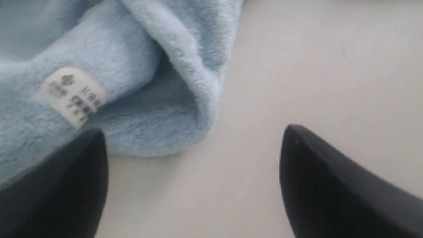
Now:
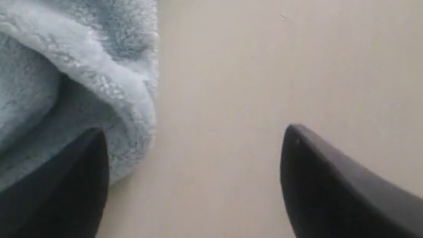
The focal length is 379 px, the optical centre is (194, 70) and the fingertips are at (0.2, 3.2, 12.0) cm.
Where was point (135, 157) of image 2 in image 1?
[197, 138]
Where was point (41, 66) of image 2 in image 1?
[152, 53]
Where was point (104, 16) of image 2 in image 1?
[204, 32]
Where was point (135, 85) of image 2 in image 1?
[214, 87]
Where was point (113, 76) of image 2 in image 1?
[204, 76]
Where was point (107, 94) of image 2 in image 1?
[198, 87]
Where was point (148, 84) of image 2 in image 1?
[218, 90]
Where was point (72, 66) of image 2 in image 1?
[181, 60]
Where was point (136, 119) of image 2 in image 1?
[209, 111]
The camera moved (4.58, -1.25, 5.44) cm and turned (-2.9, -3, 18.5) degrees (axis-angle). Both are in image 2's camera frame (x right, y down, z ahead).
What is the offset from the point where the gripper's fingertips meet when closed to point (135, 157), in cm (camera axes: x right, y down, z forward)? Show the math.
Match in image 1: (197, 138)
Lens distortion: small
Corrected for the turn = (197, 138) rotated by (2.9, 3, -18.5) degrees = (235, 111)
Disparity in x = 235 − 135 = 100 px
Pixels from centre = 235 − 194 = 41 px
Depth = (focal length × move right − pixels from centre × move ahead) ÷ disparity = (379 × 4.58 − 41 × 5.44) ÷ 100 = (1735.82 − 223.04) ÷ 100 = 1512.78 ÷ 100 = 15.1 cm
Right of the camera = (x − centre x) × depth ÷ focal length = (135 − 194) × 15.1 ÷ 379 = -2.4 cm
Down from the camera = (y − centre y) × depth ÷ focal length = (157 − 70) × 15.1 ÷ 379 = 3.5 cm
From the fingertips = (right, down, depth) − fingertips = (-2.4, 3.5, 15.1) − (0.2, 3.2, 12.0) = (-2.6, 0.3, 3.1) cm
Between the fingers? no
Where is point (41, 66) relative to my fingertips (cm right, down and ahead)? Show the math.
Match in image 1: (152, 53)
Lens distortion: small
Corrected for the turn = (152, 53) rotated by (2.9, 3, -18.5) degrees = (165, 45)
Disparity in x = 165 − 41 = 124 px
Pixels from centre = 165 − 194 = -29 px
Depth = (focal length × move right − pixels from centre × move ahead) ÷ disparity = (379 × 4.58 − (-29) × 5.44) ÷ 124 = (1735.82 − (-157.76)) ÷ 124 = 1893.58 ÷ 124 = 15.3 cm
Right of the camera = (x − centre x) × depth ÷ focal length = (41 − 194) × 15.3 ÷ 379 = -6.2 cm
Down from the camera = (y − centre y) × depth ÷ focal length = (66 − 70) × 15.3 ÷ 379 = -0.2 cm
From the fingertips = (right, down, depth) − fingertips = (-6.2, -0.2, 15.3) − (0.2, 3.2, 12.0) = (-6.4, -3.4, 3.3) cm
Between the fingers? no
